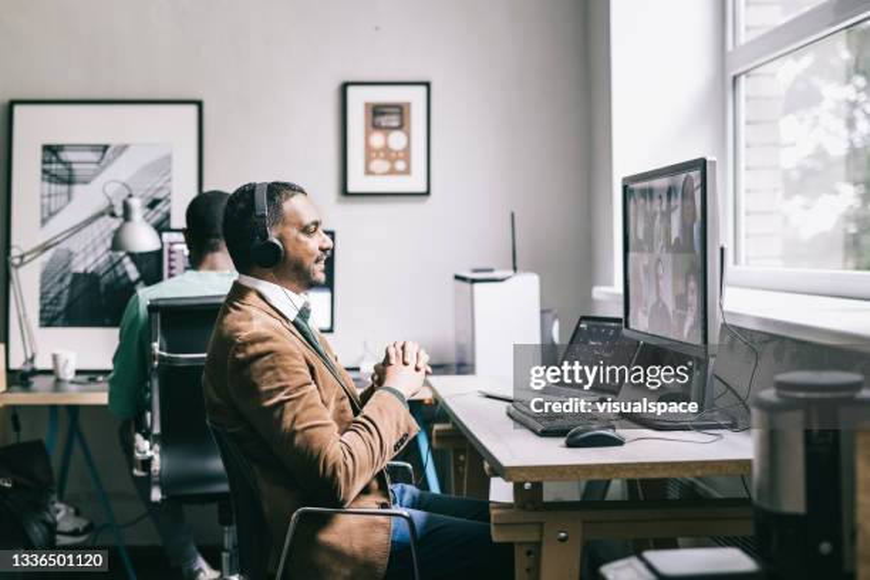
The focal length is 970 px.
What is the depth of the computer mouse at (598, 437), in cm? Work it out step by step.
Edges: (564, 440), (625, 438)
Actual span ≈ 11.4 cm
Apparent span = √((625 - 564)² + (440 - 438)²) = 61 px
Distance = focal length × actual span / apparent span = 970 × 11.4 / 61 = 181.3 cm
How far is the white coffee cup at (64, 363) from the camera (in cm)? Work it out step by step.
Edges: (64, 349), (64, 381)
Actual span ≈ 11.5 cm
Apparent span = 381 - 349 = 32 px
Distance = focal length × actual span / apparent span = 970 × 11.5 / 32 = 348.6 cm
